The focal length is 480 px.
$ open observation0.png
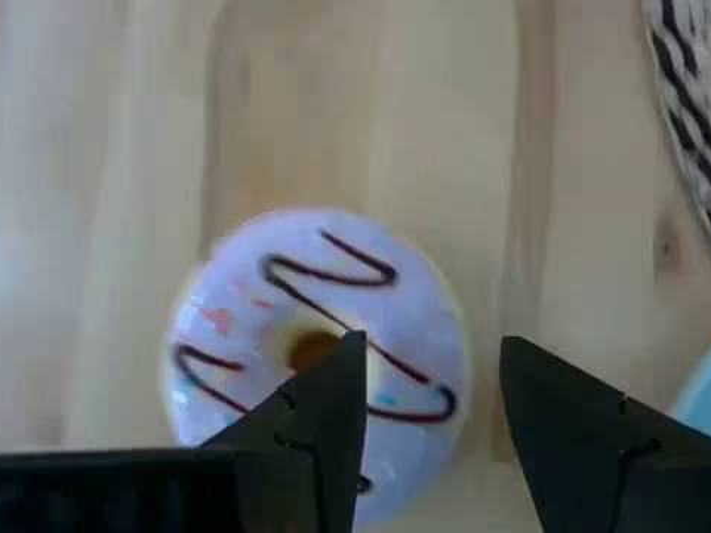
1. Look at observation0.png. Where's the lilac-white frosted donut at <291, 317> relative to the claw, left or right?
Hmm, left.
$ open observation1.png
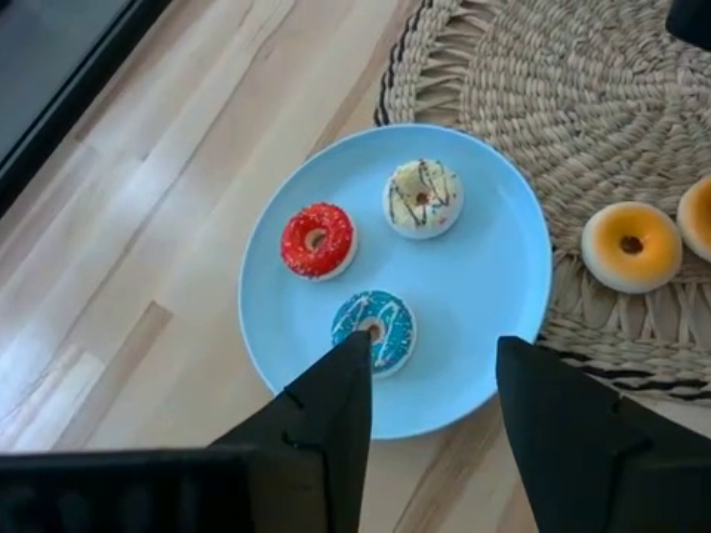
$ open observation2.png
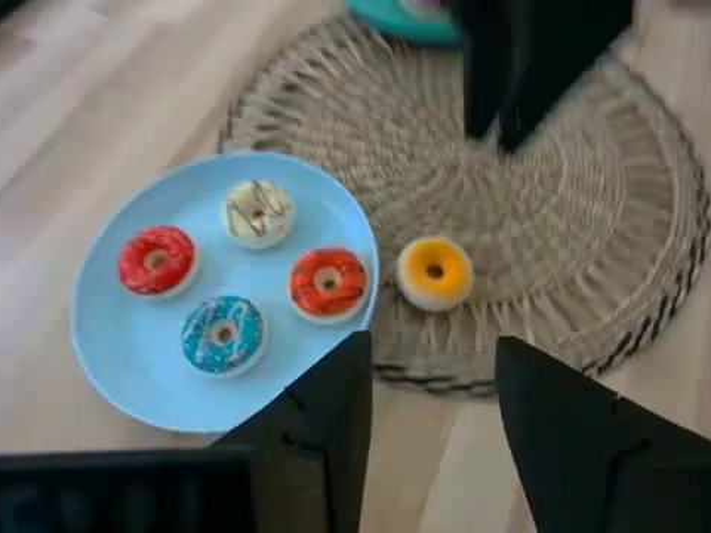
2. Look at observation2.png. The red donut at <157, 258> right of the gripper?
no
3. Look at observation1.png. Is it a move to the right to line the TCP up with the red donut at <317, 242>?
no
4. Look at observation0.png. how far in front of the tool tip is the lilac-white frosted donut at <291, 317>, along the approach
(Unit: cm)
Around 1.4 cm to go.
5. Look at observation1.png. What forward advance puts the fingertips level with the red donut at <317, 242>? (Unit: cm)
19.9 cm.
